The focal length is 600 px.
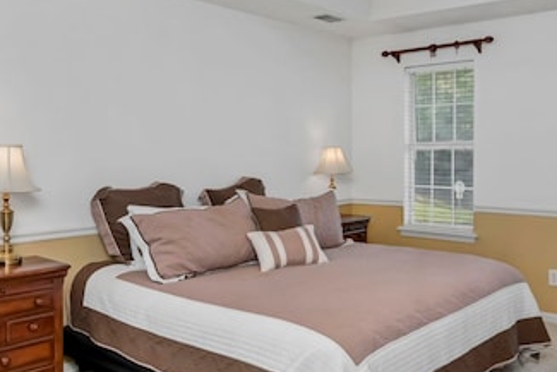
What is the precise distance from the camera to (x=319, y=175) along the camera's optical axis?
5530 mm

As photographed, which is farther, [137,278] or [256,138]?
[256,138]

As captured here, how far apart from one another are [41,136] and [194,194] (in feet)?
3.97

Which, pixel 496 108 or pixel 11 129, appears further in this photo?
pixel 496 108

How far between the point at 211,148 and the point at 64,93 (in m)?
1.22

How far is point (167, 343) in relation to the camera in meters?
2.87

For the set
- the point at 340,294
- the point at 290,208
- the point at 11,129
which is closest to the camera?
the point at 340,294

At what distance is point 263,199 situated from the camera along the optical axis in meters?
4.13

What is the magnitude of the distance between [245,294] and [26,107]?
1717 millimetres

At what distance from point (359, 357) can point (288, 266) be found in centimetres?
129

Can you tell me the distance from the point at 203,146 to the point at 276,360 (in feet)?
7.72

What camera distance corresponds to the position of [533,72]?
472cm

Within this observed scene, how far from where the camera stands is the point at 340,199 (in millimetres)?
5838

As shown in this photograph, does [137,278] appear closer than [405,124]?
Yes

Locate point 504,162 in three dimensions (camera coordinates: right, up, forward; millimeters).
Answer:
(1858, 197, 4901)

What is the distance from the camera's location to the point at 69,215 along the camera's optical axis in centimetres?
370

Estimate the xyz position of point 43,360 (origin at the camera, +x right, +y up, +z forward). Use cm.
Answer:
(-118, -88, 303)

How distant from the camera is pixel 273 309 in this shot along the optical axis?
8.67ft

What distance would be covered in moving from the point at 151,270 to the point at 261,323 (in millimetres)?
974

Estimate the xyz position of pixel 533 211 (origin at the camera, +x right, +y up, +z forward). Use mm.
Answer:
(2030, -204, 4746)

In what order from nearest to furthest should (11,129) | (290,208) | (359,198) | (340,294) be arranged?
(340,294)
(11,129)
(290,208)
(359,198)

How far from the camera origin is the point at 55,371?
307 centimetres

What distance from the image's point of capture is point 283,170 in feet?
16.9
